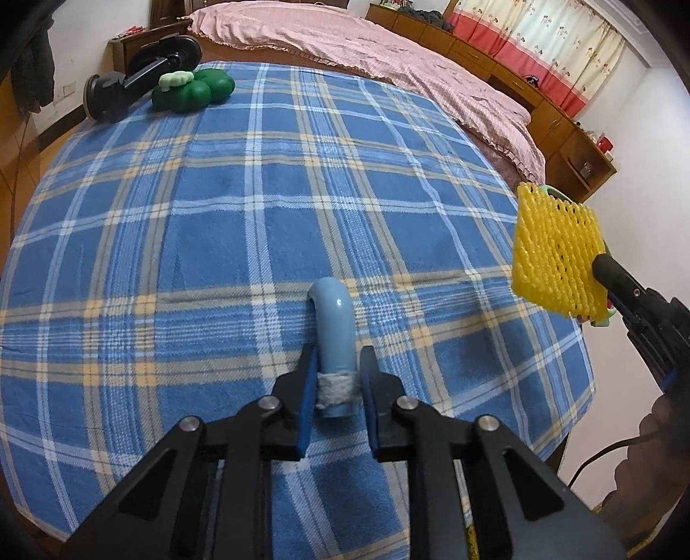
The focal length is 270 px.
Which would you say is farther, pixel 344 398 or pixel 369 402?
pixel 344 398

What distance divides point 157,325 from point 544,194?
9.52 inches

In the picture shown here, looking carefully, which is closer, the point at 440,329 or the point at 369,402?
the point at 369,402

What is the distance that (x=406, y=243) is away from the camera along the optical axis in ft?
0.60

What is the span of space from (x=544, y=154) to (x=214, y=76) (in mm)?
3043

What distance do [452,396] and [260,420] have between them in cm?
11.6

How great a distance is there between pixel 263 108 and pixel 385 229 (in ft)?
0.62

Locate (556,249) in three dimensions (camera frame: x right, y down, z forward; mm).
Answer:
(132, -22, 123)

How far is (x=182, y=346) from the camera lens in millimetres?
111

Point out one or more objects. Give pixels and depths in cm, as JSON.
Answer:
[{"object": "green plush toy", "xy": [194, 88], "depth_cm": 17.9}, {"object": "blue plaid cloth", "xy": [216, 216], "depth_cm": 15.0}, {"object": "curved light-blue tube", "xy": [334, 328], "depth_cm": 12.0}]

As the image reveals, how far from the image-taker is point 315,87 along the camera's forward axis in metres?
0.28

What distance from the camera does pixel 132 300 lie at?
0.366 feet

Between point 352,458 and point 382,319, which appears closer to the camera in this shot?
point 352,458

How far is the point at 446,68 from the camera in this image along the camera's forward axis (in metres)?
1.00

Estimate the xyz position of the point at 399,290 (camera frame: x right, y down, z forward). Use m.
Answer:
(0.036, 0.004, 0.162)

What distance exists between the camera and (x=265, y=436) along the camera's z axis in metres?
0.07

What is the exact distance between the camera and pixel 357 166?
210mm

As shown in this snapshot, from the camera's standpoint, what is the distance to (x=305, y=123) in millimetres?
225
